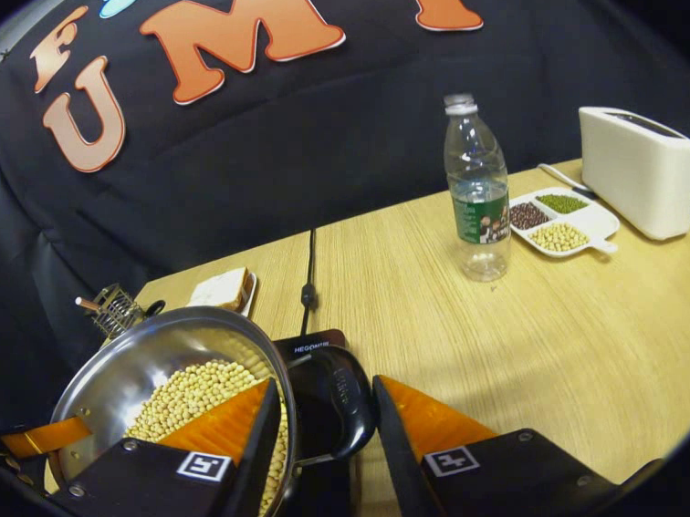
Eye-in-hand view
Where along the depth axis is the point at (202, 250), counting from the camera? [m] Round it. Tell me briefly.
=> Looks like 0.63 meters.
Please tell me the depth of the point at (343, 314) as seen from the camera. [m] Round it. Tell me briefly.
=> Its depth is about 0.35 meters.
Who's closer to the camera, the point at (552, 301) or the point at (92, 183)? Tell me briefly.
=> The point at (552, 301), it seems.
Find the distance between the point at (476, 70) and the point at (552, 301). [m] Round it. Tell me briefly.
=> Somewhere around 0.52 meters.
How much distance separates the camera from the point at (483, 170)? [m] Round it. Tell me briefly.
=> Depth: 0.24 meters.
